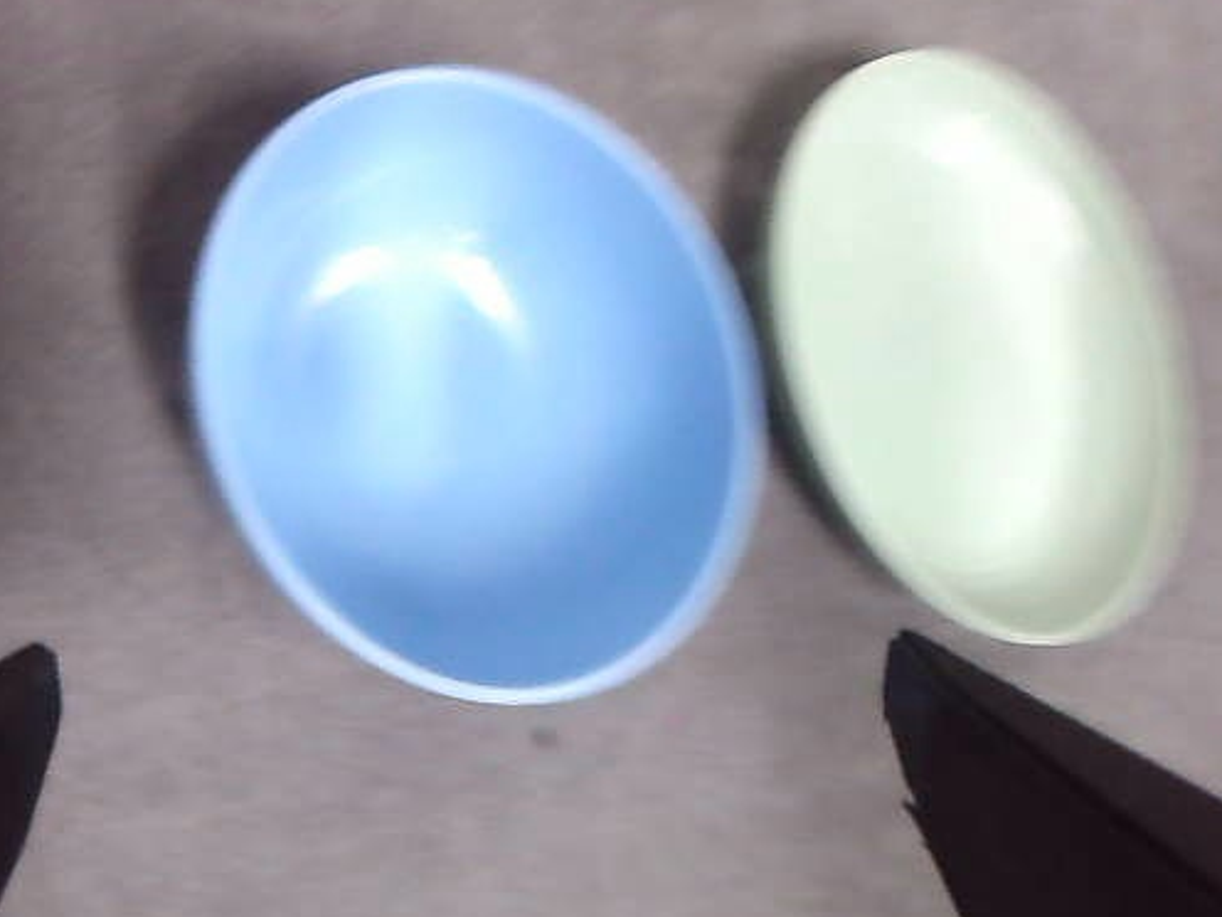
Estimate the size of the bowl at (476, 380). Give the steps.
Actual size ≈ 13.7 cm
Edge pixels: (475, 70), (475, 698)
Size in pixels = 698 − 70 = 628 px
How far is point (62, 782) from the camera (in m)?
0.23
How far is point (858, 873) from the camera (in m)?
0.33
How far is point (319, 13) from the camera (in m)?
0.30
